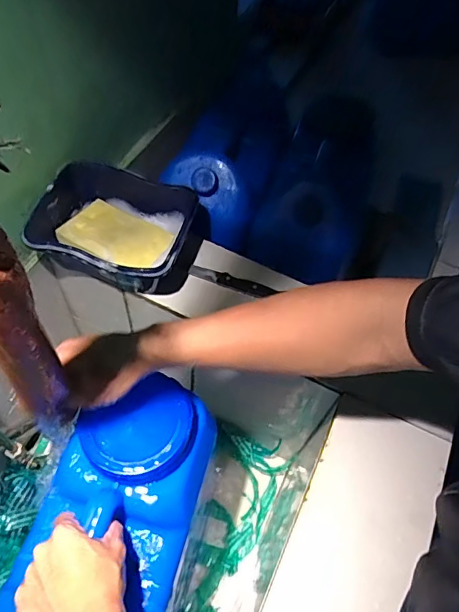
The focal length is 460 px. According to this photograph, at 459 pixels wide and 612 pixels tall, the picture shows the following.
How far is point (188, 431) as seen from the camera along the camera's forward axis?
49.7 cm

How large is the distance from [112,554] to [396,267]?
0.82 meters

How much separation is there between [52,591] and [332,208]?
24.88 inches

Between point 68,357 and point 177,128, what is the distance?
604 mm

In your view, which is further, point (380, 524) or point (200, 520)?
point (200, 520)

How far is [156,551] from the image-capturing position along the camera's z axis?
0.49 m

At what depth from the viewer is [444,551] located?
0.36 m

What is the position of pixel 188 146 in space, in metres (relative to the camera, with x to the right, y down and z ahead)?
(-0.081, -0.318, 0.926)

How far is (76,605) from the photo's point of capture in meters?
0.37

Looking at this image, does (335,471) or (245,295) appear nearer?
(335,471)

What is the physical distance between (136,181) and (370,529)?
53.7 centimetres

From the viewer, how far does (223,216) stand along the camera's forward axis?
2.423 feet

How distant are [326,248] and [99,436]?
1.550ft

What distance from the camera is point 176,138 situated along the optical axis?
0.91 meters

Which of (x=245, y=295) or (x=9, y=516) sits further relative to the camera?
(x=9, y=516)

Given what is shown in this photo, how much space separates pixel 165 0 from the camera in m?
0.73

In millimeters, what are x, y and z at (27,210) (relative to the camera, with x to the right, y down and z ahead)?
(-277, -131, 631)

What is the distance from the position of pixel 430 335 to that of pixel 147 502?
0.34 metres

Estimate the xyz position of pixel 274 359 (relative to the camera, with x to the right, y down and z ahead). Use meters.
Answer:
(0.040, 0.047, 0.407)

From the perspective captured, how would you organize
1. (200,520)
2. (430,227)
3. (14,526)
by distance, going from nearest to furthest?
1. (14,526)
2. (200,520)
3. (430,227)

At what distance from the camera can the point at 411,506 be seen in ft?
1.74

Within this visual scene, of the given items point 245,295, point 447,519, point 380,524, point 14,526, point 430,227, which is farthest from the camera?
point 430,227

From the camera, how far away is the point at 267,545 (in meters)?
0.80
